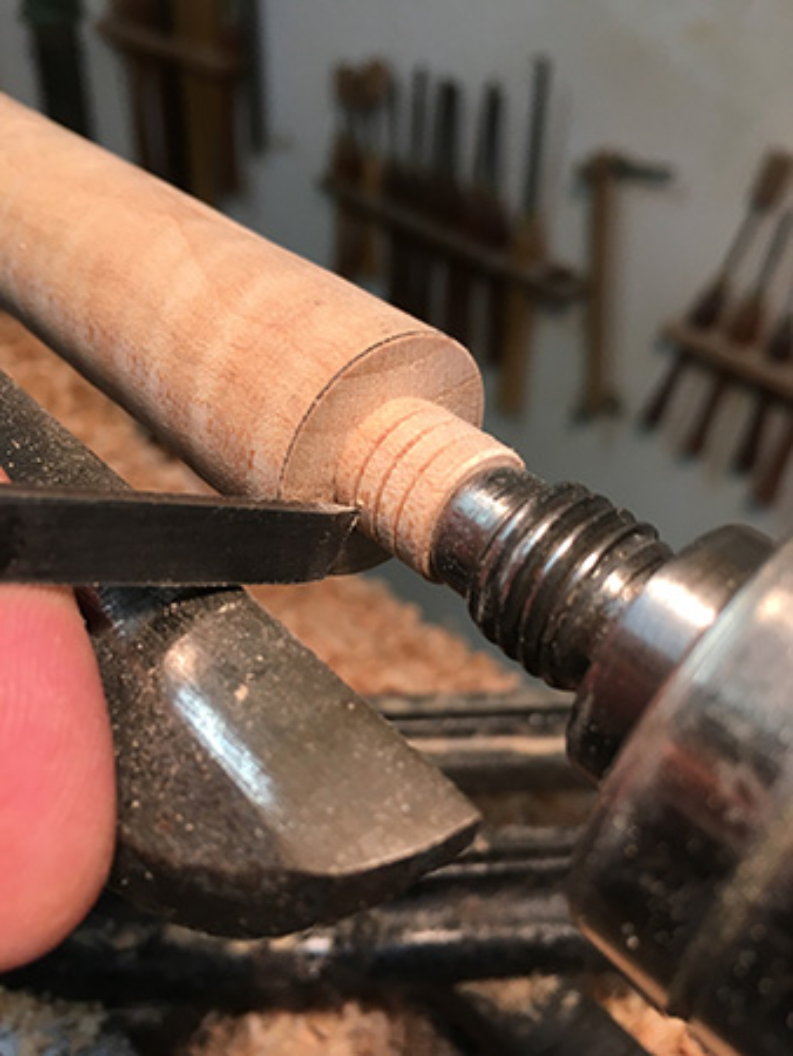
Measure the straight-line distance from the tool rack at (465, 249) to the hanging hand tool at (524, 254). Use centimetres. about 5.8 cm
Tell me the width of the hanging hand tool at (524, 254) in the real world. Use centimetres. about 2.5 cm
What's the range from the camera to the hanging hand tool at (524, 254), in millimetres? about 1304 mm
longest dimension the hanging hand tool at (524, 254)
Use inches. about 12.7 in
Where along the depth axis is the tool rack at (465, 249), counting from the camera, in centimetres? about 133.3 cm
